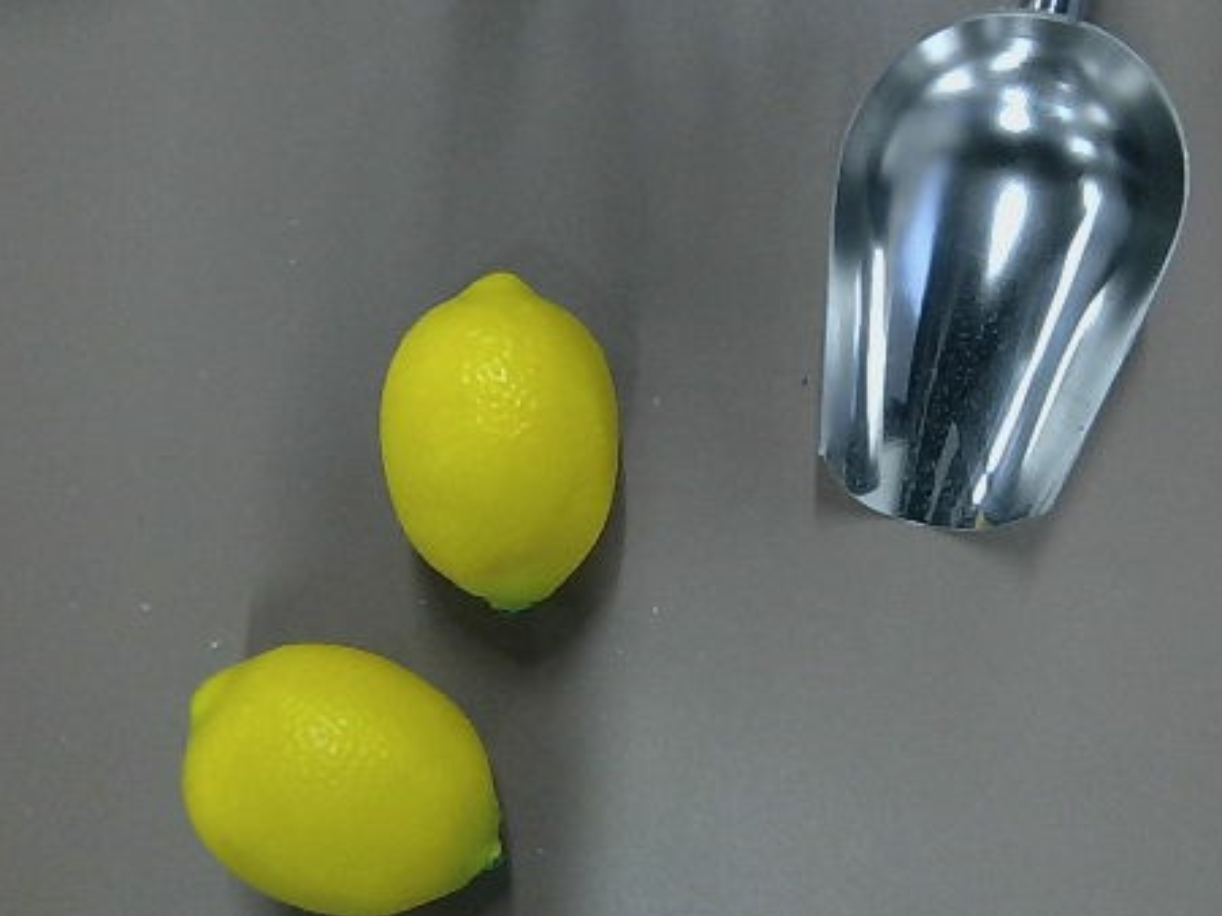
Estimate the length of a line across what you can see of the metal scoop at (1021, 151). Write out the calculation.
Physical size ≈ 9.4 cm
Edge pixels: (849, 127), (1184, 175)
Apparent size = sqrt((1184 - 849)^2 + (175 - 127)^2) = 338 px
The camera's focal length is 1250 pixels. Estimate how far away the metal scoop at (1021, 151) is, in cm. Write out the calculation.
Distance from the camera = focal length * physical size / apparent size = 1250 * 9.4 / 338 = 34.8 cm
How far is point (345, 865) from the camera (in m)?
0.33
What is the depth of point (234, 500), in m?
0.39
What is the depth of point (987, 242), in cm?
35.7
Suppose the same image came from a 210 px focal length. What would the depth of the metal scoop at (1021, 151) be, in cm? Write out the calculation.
Distance from the camera = focal length * physical size / apparent size = 210 * 9.4 / 338 = 5.8 cm
